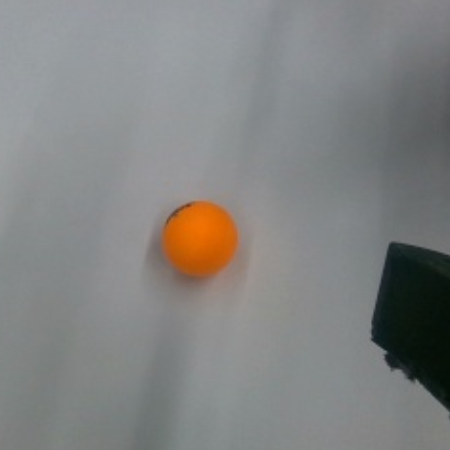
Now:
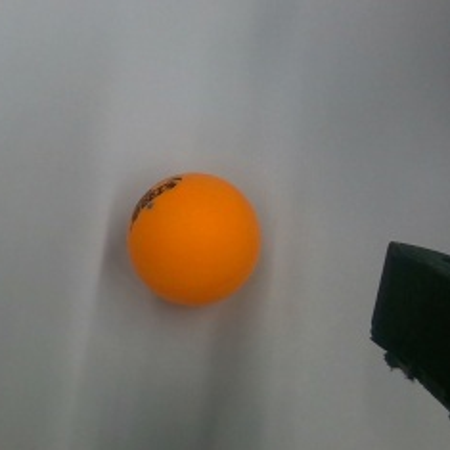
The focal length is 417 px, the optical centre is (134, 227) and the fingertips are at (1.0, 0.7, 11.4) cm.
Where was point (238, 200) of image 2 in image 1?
[226, 219]
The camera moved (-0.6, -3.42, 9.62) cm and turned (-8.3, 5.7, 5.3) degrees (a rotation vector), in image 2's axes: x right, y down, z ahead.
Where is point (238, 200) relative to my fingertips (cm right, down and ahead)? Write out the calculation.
Same point in image 1: (226, 219)
Lens distortion: small
Without the rotation = (226, 219) rotated by (8.3, -5.7, -5.3) degrees = (180, 152)
Shift in x = 180 - 238 = -58 px
Pixels from centre = 180 - 134 = 46 px
Depth = (focal length × move right - pixels from centre × move ahead) / shift = (417 × (-0.6) - 46 × 9.62) / (-58) = (-250.2 - 442.52) / (-58) = -692.72 / (-58) = 11.9 cm
Right of the camera = (x - centre x) × depth / focal length = (238 - 134) × 11.9 / 417 = 3.0 cm
Down from the camera = (y - centre y) × depth / focal length = (200 - 227) × 11.9 / 417 = -0.8 cm
Offset = (right, down, depth) - fingertips = (3.0, -0.8, 11.9) - (1.0, 0.7, 11.4) = (2.0, -1.5, 0.5) cm
Would the fingertips close on that exact spot? maybe
